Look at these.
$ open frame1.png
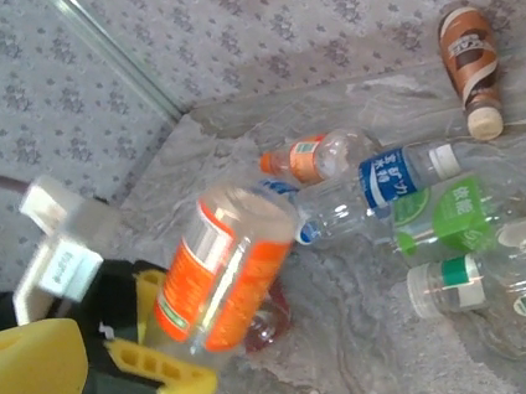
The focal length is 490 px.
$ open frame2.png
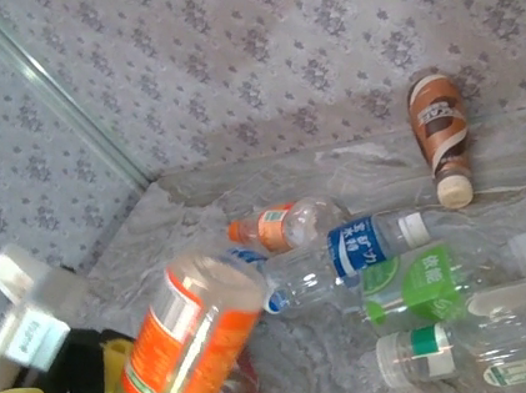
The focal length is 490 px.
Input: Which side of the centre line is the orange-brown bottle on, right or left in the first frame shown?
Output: Right
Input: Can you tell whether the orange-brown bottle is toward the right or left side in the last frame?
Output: Right
